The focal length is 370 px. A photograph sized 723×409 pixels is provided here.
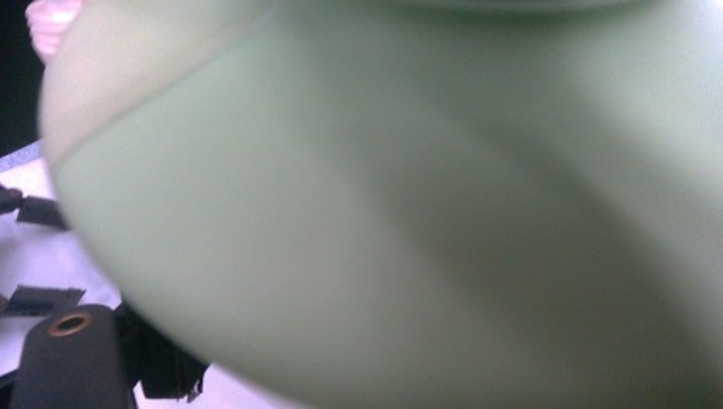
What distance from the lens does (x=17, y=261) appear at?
0.996 feet

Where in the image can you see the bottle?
(410, 212)

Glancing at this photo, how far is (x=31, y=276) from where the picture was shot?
29.7 centimetres

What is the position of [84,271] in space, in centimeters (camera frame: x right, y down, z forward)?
(-22.8, 5.6, 30.3)

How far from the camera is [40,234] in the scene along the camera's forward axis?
0.321 meters

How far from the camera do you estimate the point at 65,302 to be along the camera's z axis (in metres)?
0.266

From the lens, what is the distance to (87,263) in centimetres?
30.7

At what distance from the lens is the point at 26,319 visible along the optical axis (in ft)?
0.877

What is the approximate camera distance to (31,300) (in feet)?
0.822

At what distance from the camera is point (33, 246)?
31.4 cm
